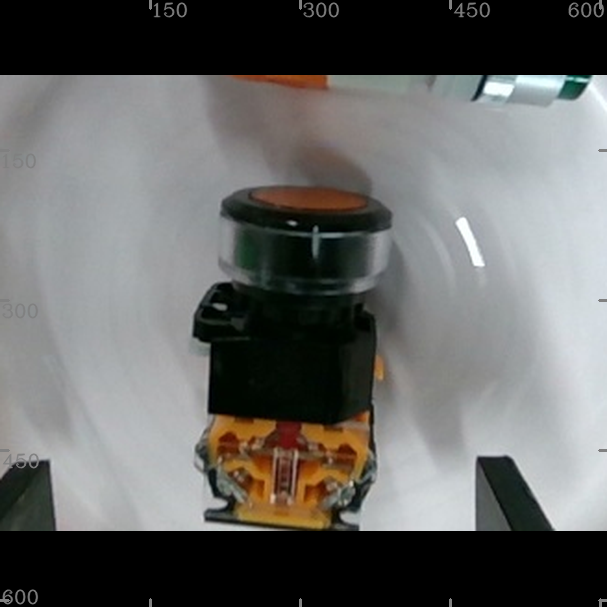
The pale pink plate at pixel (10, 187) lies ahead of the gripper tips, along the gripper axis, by 0.6 cm.
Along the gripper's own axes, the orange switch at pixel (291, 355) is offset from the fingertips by 0.7 cm to the right, 3.4 cm up and 2.0 cm back.
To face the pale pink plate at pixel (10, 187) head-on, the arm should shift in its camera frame up.
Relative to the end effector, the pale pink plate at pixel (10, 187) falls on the left.
